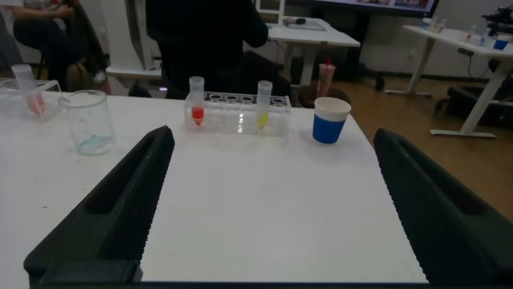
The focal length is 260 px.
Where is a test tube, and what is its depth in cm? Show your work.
Pixel: (264, 84)
Edges: (261, 128), (265, 81)
Apparent size = √((265 − 261)² + (128 − 81)²) = 47 px
Actual size ≈ 10.7 cm
Depth = focal length × actual size / apparent size = 260 × 10.7 / 47 = 59.2 cm
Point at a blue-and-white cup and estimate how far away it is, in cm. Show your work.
Pixel: (332, 107)
Edges: (330, 143), (333, 98)
Apparent size = √((333 − 330)² + (143 − 98)²) = 45 px
Actual size ≈ 10.1 cm
Depth = focal length × actual size / apparent size = 260 × 10.1 / 45 = 58.4 cm
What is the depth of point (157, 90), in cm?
222.3
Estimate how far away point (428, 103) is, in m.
2.755
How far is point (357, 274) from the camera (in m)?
0.340
